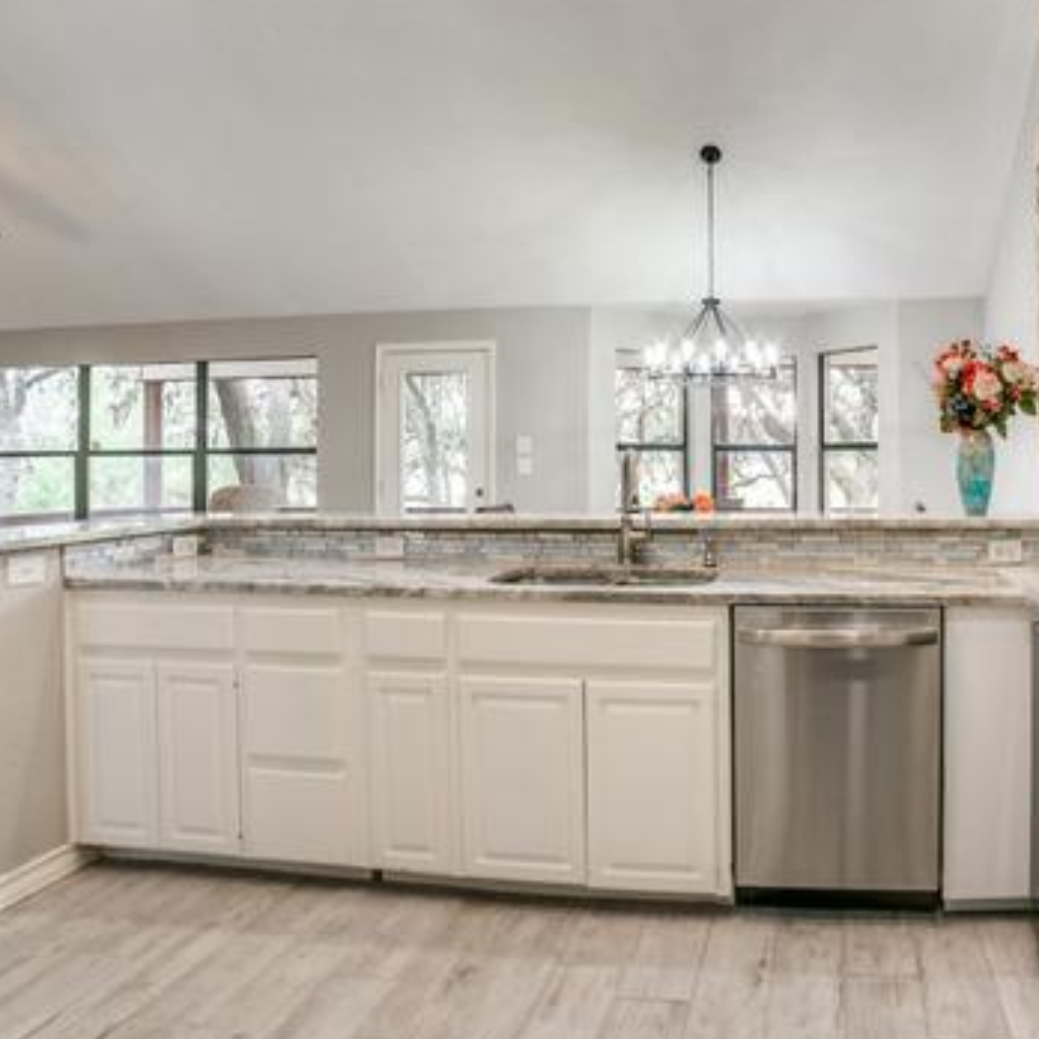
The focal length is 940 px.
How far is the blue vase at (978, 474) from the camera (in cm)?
306.6
